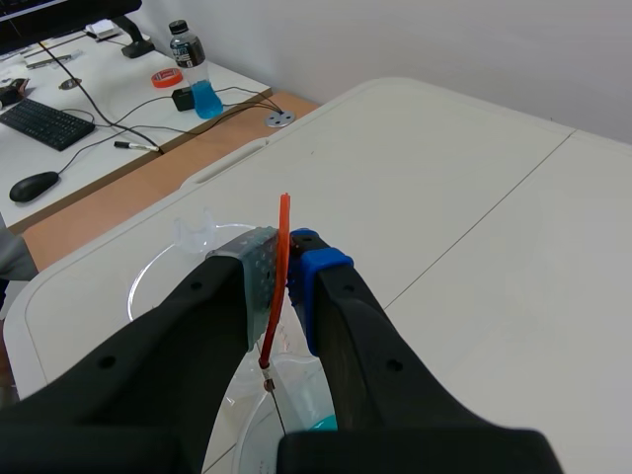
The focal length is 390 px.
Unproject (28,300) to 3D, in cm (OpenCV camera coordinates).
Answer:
(-27.1, 6.1, 35.1)

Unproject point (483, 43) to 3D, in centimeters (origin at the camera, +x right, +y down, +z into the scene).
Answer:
(24.0, -28.4, 56.8)

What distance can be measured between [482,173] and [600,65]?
0.807 feet

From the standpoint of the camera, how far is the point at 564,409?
0.243 meters

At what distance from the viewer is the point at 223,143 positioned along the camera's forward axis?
0.908 meters

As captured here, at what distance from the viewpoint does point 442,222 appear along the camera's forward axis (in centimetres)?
36.3

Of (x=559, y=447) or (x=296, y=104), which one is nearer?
(x=559, y=447)

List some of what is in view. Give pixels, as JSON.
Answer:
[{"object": "orange handle", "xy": [278, 297]}]

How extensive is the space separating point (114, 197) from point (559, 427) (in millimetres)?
855

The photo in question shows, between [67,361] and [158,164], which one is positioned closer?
[67,361]

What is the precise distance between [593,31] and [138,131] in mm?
951

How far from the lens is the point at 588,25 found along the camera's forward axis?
0.462m

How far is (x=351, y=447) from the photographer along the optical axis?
0.043 meters

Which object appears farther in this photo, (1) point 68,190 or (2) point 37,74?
(2) point 37,74

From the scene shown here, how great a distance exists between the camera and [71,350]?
31.2cm

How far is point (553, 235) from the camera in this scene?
1.103 feet

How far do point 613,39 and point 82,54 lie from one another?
5.545ft

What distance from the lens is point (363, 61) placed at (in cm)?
76.5
